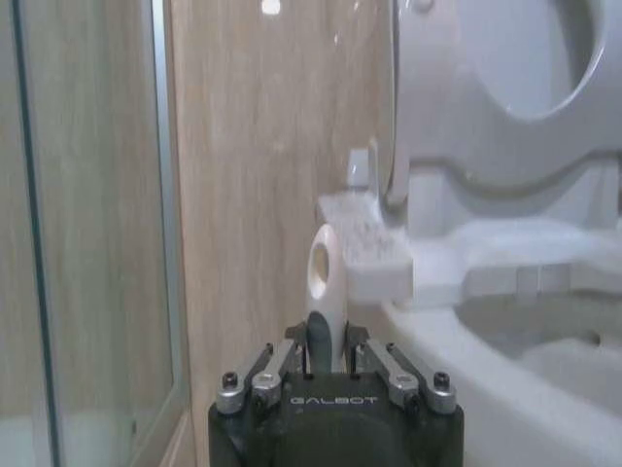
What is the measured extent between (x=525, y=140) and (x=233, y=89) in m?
0.552

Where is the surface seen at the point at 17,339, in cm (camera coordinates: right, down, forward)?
(-31.0, 8.0, 33.4)

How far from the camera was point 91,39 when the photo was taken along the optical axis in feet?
1.505

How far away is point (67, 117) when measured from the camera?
0.404 meters

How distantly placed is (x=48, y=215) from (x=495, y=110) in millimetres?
559

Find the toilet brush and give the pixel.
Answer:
(325, 293)

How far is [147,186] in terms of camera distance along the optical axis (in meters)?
0.623

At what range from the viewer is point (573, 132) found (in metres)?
0.411

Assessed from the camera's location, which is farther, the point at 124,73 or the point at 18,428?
the point at 124,73

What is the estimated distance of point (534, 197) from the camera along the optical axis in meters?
0.445

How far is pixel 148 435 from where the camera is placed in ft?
1.945

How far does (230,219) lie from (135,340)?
251mm

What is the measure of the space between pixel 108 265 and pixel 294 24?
52.7 centimetres

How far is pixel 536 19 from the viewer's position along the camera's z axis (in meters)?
0.496

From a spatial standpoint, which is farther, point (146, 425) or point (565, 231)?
point (146, 425)

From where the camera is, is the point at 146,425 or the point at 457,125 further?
the point at 146,425

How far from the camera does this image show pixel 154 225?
2.124ft

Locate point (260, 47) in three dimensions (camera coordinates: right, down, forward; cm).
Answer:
(-11.1, -31.8, 69.8)
